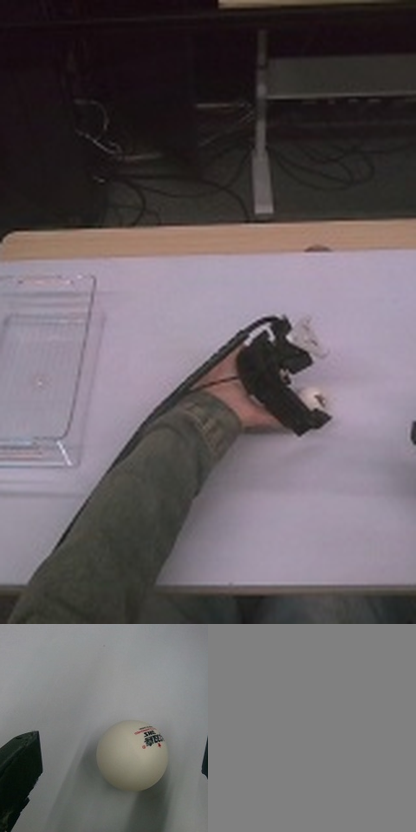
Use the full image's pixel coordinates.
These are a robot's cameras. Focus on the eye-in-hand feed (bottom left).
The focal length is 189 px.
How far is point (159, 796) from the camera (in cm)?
12.2
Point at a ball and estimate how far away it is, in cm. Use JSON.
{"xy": [132, 754], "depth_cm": 9.1}
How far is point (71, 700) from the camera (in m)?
0.147
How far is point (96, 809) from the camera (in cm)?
11.9
